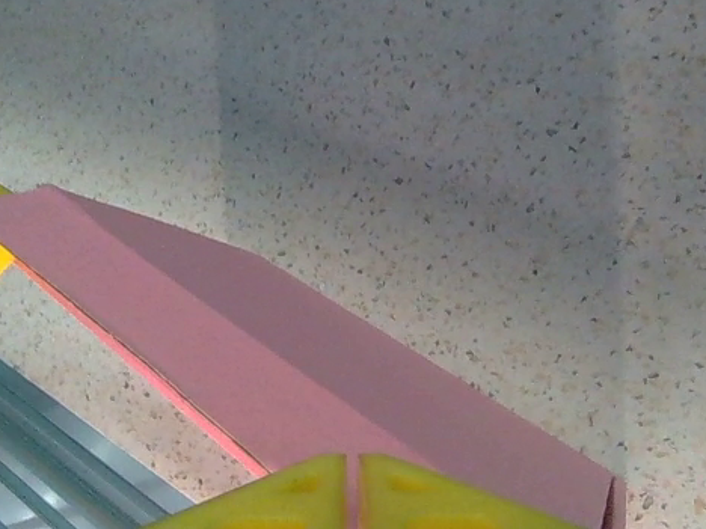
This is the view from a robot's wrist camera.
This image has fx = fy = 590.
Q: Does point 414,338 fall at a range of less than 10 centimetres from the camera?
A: No
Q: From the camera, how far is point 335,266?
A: 28.9 centimetres
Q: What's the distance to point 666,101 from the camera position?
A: 23.7 centimetres
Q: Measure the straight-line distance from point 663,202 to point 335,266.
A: 14.4 centimetres
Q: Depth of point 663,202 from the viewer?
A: 23.2 centimetres
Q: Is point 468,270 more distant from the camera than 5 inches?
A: Yes
